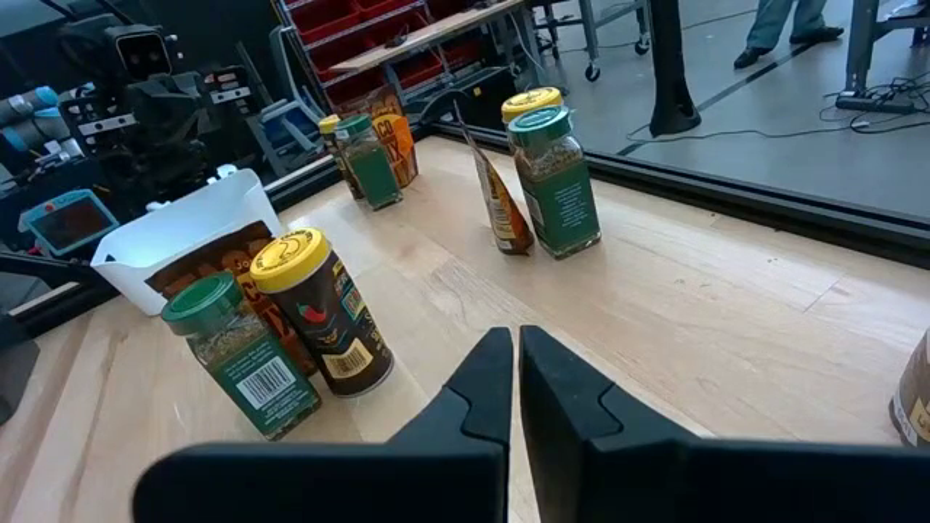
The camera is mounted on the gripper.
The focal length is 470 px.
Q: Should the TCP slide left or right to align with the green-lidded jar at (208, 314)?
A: left
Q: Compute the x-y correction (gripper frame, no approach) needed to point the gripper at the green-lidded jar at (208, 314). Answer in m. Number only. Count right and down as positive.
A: [-0.155, 0.064]
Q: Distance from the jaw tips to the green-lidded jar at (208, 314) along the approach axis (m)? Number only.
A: 0.139
